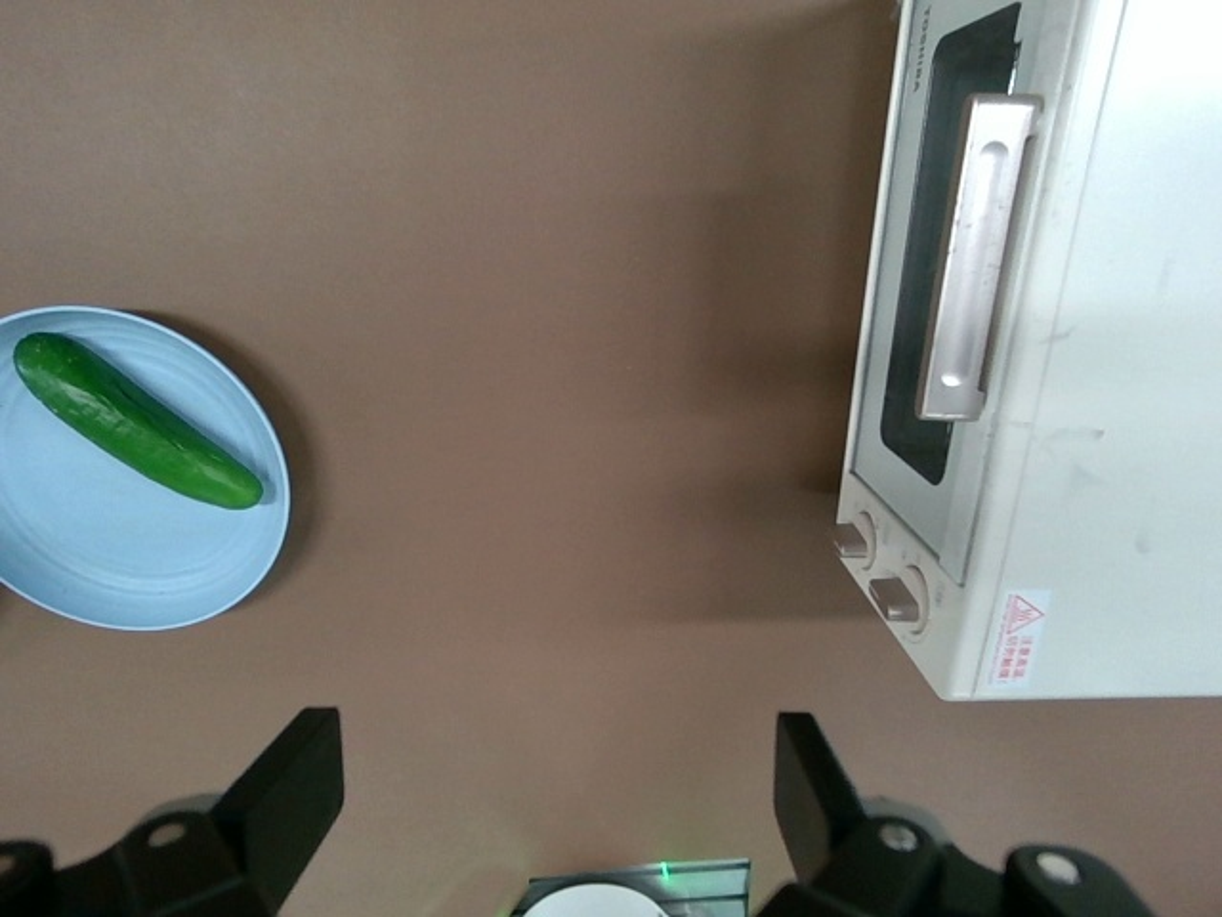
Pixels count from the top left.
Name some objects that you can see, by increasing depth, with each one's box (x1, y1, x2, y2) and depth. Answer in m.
white toaster oven: [836, 0, 1222, 699]; 0.324 m
green cucumber: [13, 332, 263, 510]; 0.442 m
light blue plate: [0, 306, 290, 630]; 0.505 m

